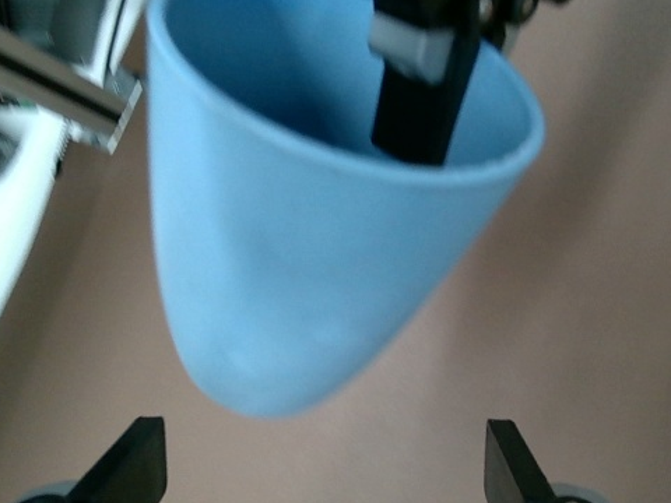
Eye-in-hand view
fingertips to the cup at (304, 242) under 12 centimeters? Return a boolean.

true

